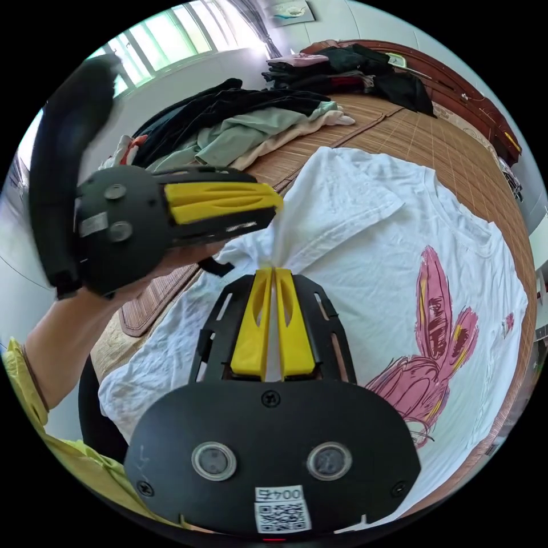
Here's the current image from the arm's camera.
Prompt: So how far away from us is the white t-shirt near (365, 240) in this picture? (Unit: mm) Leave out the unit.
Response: 166

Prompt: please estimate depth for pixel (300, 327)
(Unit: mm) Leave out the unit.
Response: 75

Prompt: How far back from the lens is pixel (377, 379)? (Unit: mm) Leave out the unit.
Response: 118

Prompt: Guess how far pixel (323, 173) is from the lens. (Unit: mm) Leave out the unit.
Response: 198

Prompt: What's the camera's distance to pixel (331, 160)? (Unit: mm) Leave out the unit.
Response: 204

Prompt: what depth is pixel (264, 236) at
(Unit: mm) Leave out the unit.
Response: 185

